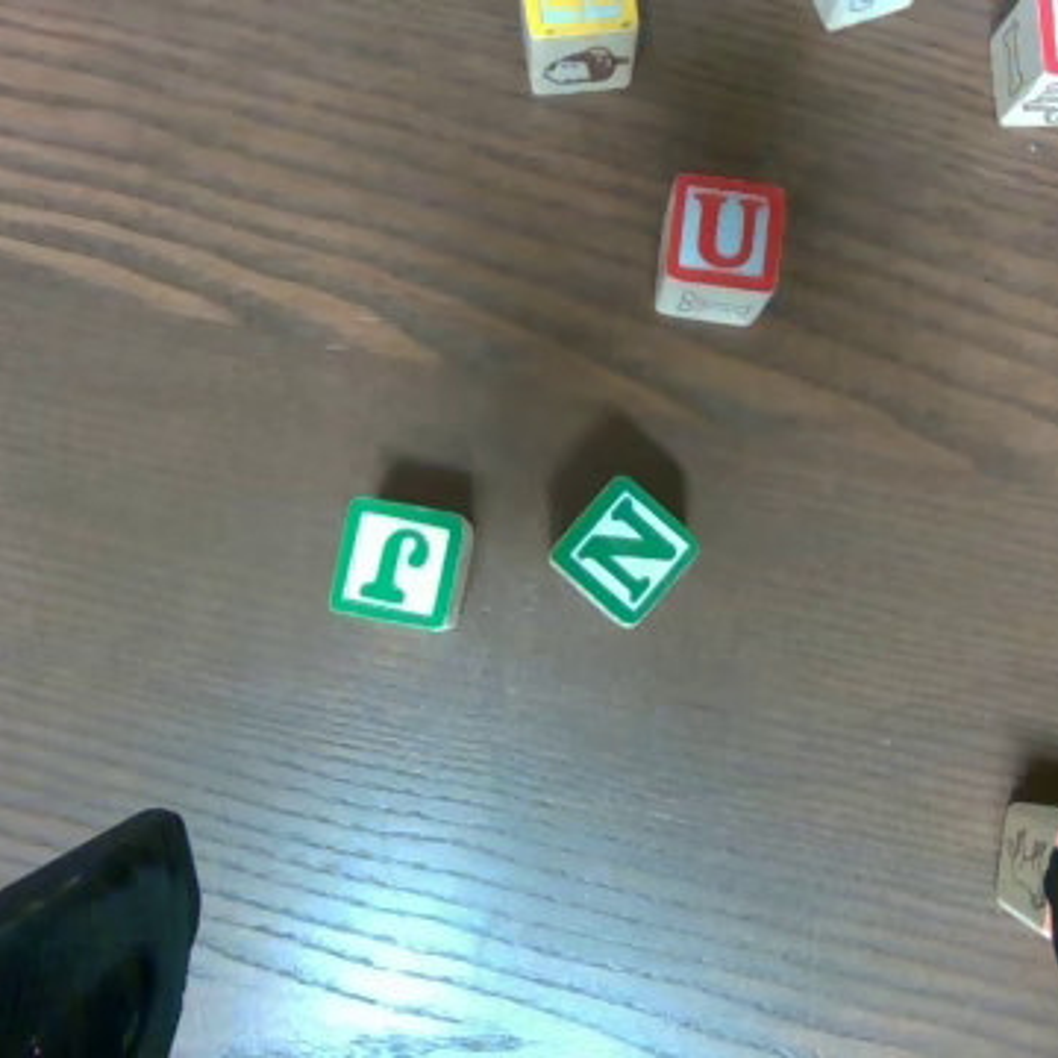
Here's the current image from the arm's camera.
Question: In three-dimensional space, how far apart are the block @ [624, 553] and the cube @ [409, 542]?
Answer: 55 mm

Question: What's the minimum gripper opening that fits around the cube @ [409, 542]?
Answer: 32 mm

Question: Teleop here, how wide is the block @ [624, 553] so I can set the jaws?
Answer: 29 mm

